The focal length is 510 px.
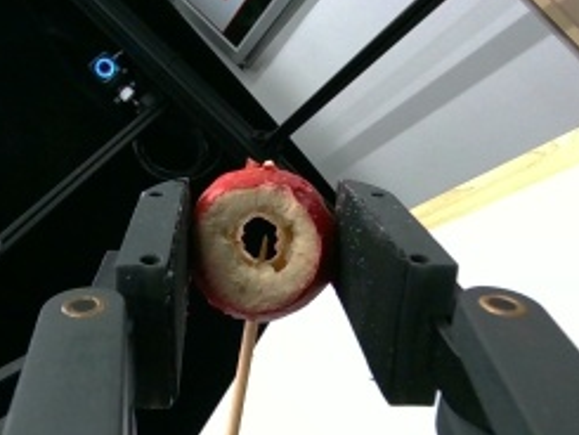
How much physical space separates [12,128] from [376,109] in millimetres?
1039

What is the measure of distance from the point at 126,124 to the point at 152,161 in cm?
12.9

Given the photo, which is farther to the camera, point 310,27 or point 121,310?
point 310,27

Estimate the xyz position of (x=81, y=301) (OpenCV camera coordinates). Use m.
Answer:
(-0.029, 0.012, 0.069)

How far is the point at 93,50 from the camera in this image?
1.383 metres

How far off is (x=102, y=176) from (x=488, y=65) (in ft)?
3.436

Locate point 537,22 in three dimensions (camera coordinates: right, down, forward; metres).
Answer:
(0.585, -0.467, 1.281)

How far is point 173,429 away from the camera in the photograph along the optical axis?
1262 millimetres

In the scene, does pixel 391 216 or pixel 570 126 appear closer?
pixel 391 216

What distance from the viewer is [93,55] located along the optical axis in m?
1.380

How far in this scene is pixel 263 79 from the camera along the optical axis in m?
1.649

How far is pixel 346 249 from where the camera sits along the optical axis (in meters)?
0.104

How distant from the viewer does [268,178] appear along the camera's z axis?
0.106m

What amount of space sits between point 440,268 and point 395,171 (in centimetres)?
164.7

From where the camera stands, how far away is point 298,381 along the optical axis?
1.437 ft

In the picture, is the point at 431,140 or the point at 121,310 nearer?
the point at 121,310

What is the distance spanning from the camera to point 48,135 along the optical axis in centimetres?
124.7
